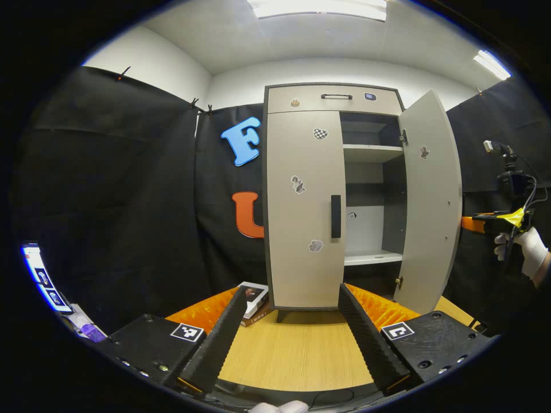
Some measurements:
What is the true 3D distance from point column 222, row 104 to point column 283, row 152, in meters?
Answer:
1.202 meters
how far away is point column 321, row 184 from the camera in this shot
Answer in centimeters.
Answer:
55.2 centimeters
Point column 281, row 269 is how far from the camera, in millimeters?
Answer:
592 millimeters
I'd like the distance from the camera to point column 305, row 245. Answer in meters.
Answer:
0.570 meters
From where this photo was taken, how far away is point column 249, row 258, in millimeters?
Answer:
1092 millimeters
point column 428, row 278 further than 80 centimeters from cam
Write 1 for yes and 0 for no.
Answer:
0
